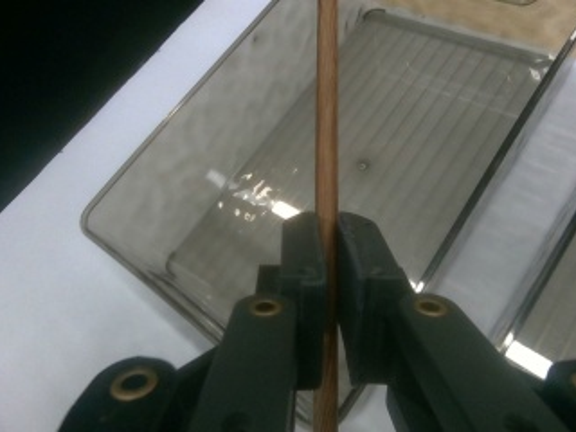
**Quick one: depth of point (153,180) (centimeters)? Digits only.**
22.1

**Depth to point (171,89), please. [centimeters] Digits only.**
33.2

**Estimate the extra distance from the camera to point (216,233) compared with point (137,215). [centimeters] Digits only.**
3.7

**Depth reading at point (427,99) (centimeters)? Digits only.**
25.9

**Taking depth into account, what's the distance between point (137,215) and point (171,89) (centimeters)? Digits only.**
15.4

